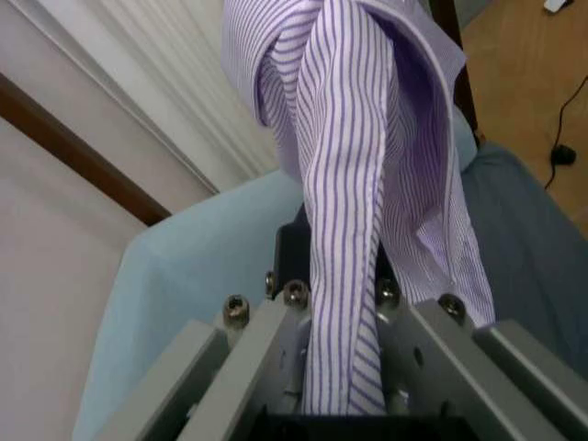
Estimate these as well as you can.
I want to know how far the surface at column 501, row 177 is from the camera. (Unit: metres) 0.54 metres
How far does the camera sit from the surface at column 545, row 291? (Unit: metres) 0.44 metres
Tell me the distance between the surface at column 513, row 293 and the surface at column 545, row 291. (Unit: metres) 0.04 metres
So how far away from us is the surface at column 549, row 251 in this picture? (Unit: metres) 0.45 metres
